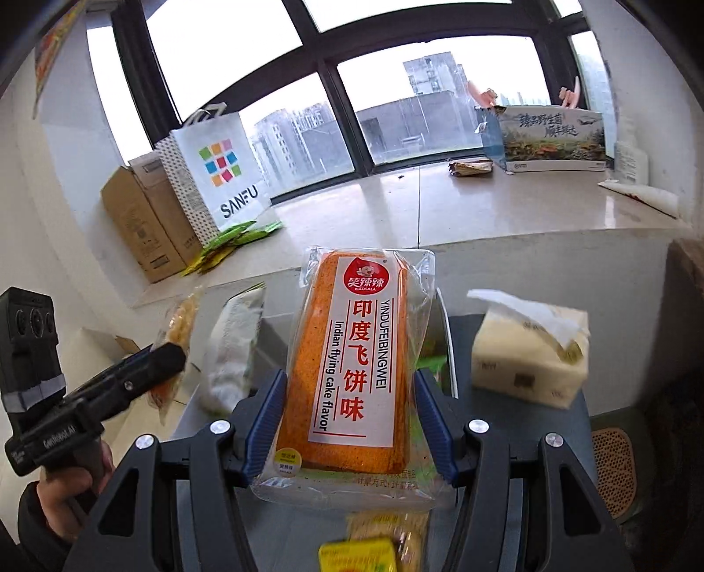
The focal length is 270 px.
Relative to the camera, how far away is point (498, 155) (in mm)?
503

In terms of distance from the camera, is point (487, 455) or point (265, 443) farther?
point (265, 443)

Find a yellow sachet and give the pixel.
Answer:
[357, 555]

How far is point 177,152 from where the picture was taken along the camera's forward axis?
0.566 m

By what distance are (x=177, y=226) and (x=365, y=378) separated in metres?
0.805

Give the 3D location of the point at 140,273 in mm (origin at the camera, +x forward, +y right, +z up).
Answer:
(744, -726, 111)

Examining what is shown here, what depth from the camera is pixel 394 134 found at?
29.04 inches

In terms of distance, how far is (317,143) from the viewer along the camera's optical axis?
81.4cm

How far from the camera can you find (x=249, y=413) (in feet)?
0.275

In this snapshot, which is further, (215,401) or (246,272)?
(246,272)

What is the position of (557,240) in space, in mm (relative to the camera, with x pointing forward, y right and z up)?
(276, 284, 86)

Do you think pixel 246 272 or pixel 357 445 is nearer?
pixel 357 445

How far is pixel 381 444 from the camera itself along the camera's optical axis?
101 mm

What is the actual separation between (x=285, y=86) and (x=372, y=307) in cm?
94.3

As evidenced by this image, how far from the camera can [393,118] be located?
0.699 meters

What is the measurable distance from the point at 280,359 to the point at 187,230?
582 mm

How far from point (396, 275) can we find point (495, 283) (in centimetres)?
26.7

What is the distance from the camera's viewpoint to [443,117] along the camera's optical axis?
65.4 cm
